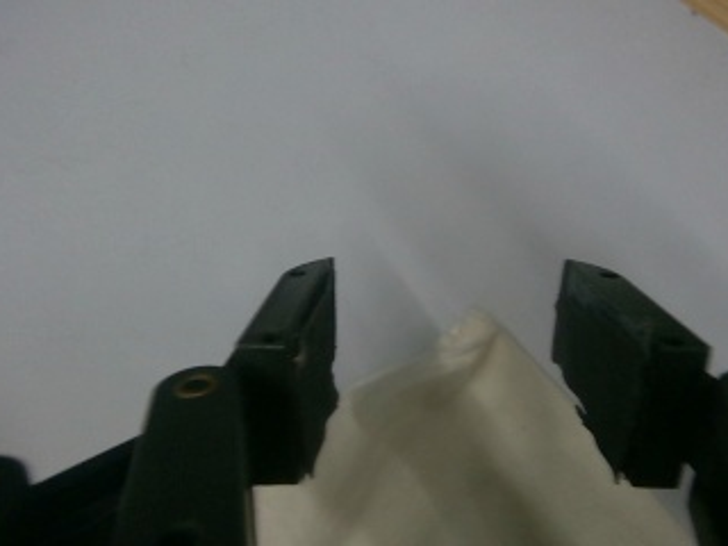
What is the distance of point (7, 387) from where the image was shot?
0.143 metres

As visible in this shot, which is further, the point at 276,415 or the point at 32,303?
the point at 32,303

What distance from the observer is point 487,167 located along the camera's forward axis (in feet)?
0.525

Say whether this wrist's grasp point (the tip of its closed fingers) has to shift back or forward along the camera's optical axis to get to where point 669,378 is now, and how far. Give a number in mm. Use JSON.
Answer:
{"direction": "back", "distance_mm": 46}

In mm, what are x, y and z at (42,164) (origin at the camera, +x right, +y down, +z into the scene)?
(-112, -38, 180)

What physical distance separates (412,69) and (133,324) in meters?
0.129

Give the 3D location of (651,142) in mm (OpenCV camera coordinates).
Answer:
(96, -44, 158)

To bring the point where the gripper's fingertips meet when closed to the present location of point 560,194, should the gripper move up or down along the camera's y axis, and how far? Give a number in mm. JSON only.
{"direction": "up", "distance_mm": 31}

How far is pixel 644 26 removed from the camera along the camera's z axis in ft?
0.598

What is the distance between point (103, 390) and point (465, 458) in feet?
0.324

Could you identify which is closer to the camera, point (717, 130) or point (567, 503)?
point (567, 503)

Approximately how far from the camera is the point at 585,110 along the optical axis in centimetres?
16.7

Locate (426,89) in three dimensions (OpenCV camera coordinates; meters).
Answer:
(0.023, -0.066, 0.178)

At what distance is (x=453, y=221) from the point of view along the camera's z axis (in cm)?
15.2

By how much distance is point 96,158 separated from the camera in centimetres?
17.8

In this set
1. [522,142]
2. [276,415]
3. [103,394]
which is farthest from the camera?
[522,142]

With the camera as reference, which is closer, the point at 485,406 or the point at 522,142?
the point at 485,406

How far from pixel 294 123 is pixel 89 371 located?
101 millimetres

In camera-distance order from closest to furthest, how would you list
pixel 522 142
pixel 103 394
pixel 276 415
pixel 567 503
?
pixel 276 415 → pixel 567 503 → pixel 103 394 → pixel 522 142

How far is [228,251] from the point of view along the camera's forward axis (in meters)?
0.156

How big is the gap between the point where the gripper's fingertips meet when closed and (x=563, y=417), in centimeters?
4.7

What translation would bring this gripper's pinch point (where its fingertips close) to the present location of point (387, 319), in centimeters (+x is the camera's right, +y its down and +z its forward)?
(-1.0, 0.7, 2.8)

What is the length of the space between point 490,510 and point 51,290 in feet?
0.462

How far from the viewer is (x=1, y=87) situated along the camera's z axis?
0.200 meters

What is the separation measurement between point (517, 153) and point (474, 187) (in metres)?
0.020

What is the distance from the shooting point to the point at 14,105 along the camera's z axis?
19.5cm

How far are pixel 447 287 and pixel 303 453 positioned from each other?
7.9cm
